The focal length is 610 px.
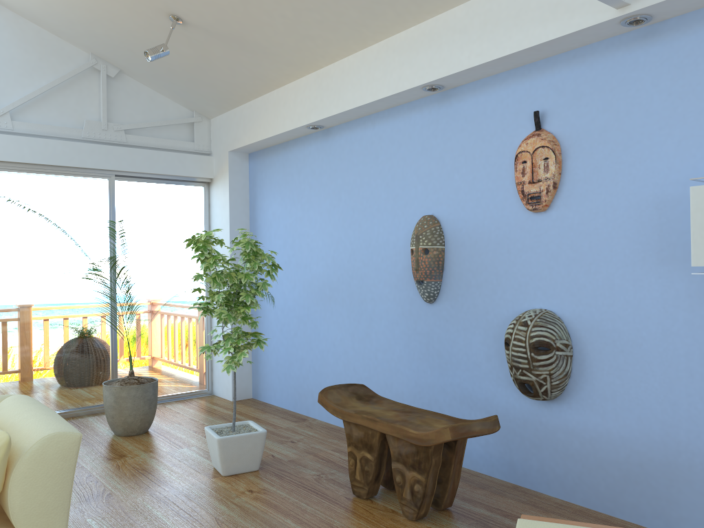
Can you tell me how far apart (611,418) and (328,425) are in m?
2.22

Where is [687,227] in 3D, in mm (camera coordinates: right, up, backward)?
(1397, 150, -2537)

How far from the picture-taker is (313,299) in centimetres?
471

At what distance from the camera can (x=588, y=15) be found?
2665 millimetres

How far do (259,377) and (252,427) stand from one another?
5.71ft

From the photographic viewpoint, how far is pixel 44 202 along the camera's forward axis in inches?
189

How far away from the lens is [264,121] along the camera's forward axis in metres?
4.87

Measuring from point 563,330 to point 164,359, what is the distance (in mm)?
3687

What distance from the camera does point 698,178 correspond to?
2268mm

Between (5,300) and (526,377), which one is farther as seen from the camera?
(5,300)

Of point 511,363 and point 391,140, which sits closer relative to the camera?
point 511,363

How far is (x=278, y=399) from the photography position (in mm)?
5135

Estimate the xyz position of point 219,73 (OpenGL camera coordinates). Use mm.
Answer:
(-1025, 1478, -4724)

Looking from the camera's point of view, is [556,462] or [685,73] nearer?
[685,73]

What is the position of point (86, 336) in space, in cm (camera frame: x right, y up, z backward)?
(-216, -59, -497)

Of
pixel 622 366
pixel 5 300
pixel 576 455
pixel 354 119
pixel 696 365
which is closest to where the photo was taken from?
pixel 696 365

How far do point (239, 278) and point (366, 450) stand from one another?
1178 millimetres

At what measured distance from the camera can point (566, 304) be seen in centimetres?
298

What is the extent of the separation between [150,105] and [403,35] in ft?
8.94

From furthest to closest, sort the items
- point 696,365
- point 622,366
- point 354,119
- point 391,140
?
point 354,119 > point 391,140 > point 622,366 > point 696,365

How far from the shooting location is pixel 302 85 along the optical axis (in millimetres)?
4437

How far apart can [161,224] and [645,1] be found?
4188mm

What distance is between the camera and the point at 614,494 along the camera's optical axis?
2.80 meters
